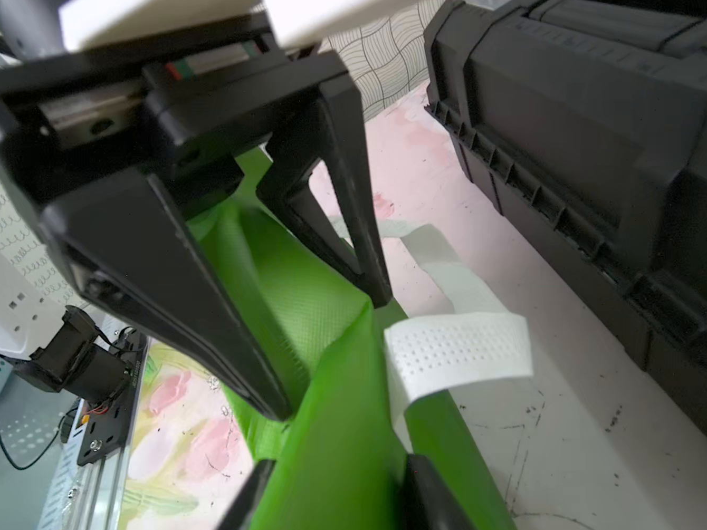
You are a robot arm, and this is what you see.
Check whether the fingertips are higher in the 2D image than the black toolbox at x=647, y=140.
No.

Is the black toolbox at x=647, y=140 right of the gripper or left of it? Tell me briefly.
Going by the photo, right.

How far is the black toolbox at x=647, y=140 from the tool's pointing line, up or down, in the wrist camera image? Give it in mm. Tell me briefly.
Approximately 68 millimeters up.

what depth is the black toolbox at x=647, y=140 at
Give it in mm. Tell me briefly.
148 millimeters or so.

